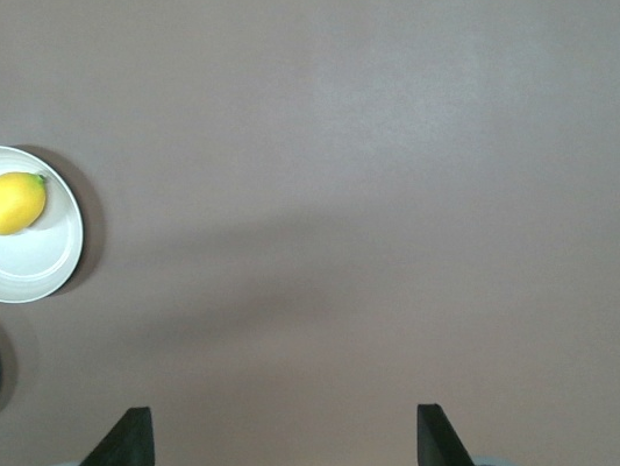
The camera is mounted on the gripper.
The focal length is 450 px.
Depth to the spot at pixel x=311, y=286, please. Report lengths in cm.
57.5 cm
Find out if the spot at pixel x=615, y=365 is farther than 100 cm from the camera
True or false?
False
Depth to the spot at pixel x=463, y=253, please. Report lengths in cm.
55.9 cm
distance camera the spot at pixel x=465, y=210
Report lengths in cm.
55.0 cm
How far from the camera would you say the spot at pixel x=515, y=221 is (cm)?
54.9 cm
